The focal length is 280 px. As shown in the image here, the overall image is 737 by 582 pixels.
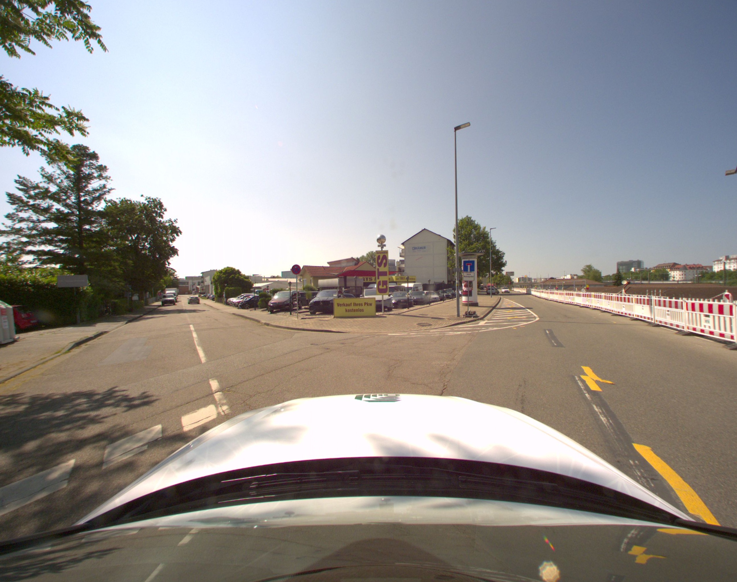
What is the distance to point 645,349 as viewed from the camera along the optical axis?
6.43 meters

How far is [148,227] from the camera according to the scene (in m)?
32.0

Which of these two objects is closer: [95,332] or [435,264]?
[95,332]

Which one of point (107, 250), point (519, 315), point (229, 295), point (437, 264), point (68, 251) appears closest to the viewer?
point (519, 315)

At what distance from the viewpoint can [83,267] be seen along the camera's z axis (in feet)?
80.1

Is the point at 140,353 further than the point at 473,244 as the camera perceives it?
No

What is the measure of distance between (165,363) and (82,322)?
17.2 metres

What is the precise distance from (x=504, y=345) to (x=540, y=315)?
986cm

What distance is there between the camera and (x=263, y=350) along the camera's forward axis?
7.51 metres

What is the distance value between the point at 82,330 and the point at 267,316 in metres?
9.00

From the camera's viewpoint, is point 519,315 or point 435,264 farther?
point 435,264

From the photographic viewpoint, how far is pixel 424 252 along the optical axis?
6416 cm

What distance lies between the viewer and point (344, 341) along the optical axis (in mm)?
9016

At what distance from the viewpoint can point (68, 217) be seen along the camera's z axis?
78.6 ft

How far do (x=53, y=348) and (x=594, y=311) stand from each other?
24089mm

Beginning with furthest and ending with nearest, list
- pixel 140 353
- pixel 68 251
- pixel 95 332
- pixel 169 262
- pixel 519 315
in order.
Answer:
pixel 169 262
pixel 68 251
pixel 519 315
pixel 95 332
pixel 140 353

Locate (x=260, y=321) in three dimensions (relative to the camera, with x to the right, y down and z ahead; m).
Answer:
(-6.67, 1.85, 16.18)

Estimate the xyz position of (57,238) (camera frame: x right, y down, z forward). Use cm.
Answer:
(-2813, -452, 2456)

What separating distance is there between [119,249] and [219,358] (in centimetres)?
3537

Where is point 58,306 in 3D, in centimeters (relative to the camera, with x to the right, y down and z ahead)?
(-1836, 97, 1608)

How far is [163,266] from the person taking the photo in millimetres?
35497

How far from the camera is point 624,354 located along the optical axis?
599 cm

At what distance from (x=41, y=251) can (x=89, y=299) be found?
1268 centimetres
